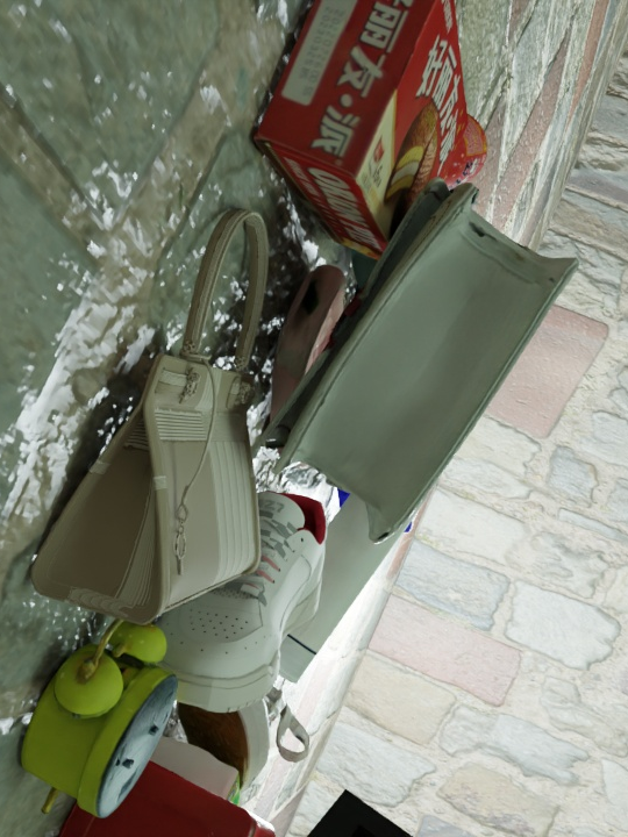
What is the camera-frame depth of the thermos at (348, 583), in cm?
104.9
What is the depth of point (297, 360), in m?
0.74
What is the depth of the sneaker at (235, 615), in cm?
72.5
